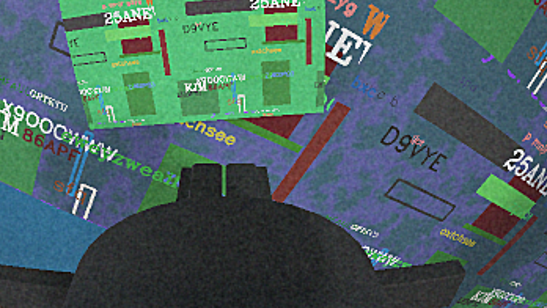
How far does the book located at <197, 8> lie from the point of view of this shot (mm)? Roughly 190mm
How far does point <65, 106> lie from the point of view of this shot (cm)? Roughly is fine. Roughly 22cm
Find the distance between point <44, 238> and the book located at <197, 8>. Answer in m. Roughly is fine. Roughly 1.27m
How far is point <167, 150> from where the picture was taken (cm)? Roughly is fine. Roughly 25cm
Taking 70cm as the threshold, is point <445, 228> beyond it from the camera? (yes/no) No
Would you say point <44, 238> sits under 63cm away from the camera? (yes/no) No
